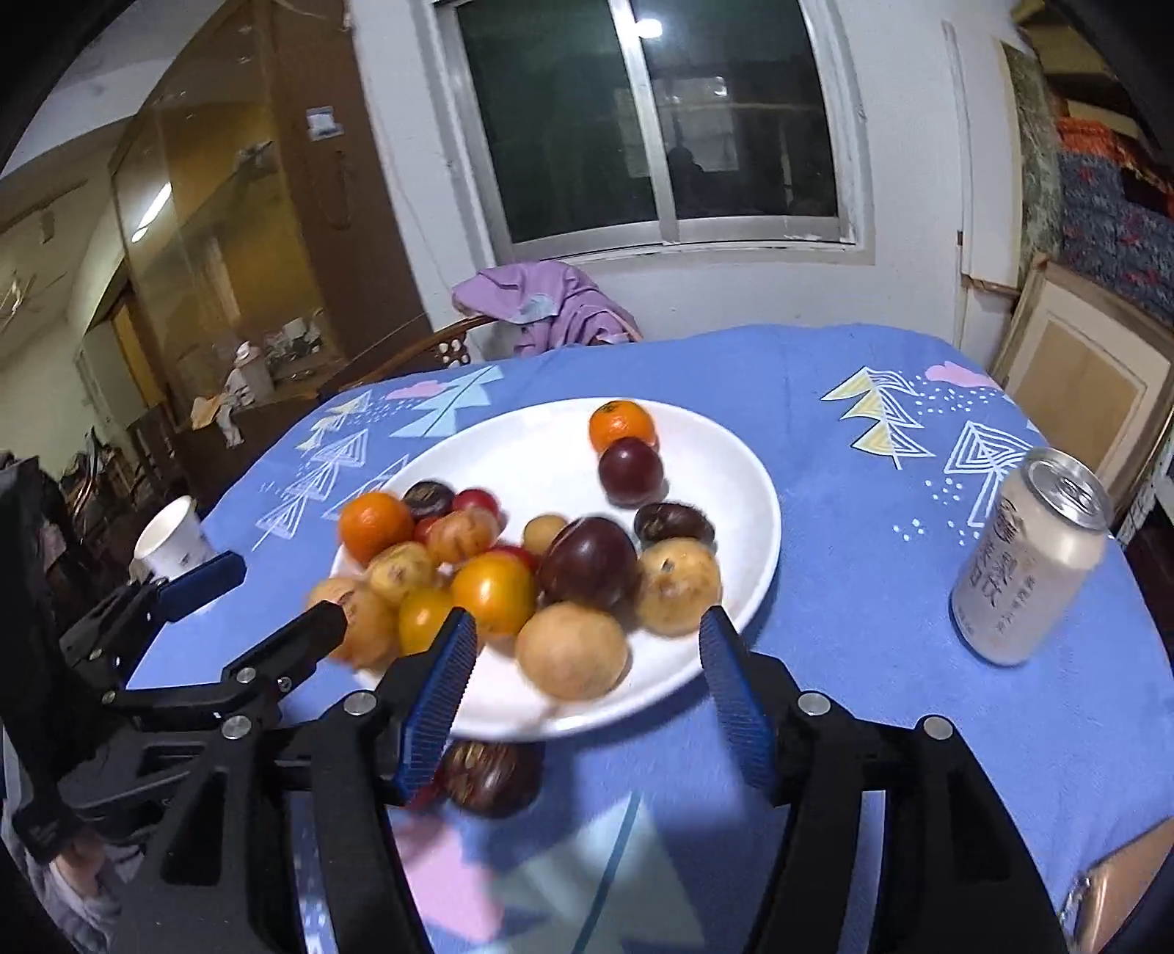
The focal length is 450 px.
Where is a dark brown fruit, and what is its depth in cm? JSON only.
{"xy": [629, 465], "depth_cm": 25.8}
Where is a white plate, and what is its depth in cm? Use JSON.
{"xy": [532, 455], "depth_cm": 33.6}
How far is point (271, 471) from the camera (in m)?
0.46
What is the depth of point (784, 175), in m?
0.96
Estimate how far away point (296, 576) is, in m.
0.30
